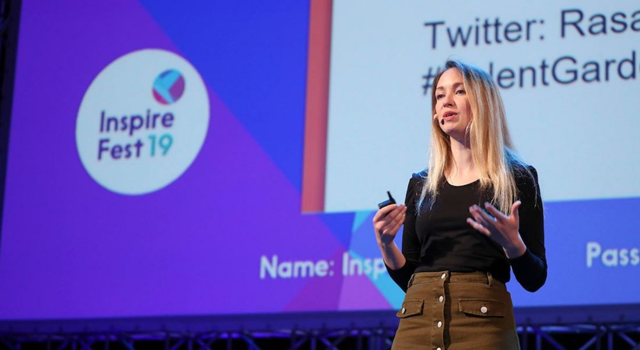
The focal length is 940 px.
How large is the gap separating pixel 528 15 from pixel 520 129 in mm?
563

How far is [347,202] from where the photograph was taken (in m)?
4.54

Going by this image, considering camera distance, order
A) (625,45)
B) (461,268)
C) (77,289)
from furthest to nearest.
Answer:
(77,289)
(625,45)
(461,268)

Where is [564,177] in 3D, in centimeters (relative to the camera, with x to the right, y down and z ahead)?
(108, 1, 415)

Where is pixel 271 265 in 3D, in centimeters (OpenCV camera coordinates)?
(-24, 45, 461)

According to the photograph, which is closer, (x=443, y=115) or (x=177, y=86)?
(x=443, y=115)

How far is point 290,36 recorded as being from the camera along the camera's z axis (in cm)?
493

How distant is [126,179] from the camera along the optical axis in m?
5.08

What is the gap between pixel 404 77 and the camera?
182 inches

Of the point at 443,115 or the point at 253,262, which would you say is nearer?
the point at 443,115

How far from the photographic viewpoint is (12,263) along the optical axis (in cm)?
520

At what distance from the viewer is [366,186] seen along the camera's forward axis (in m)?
4.54

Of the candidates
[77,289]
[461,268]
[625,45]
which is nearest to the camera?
[461,268]

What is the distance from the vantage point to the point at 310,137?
471 cm

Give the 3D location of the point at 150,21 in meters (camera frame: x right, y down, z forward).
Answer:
(-0.96, -0.87, 5.32)

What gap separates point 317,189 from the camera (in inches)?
182

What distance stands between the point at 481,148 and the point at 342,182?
96.7 inches

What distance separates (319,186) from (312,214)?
0.48 feet

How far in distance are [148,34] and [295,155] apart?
1.24 meters

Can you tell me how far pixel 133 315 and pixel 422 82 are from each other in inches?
73.8

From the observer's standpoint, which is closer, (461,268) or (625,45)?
(461,268)

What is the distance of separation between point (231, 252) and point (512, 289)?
4.61ft

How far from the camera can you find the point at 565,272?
4094 mm
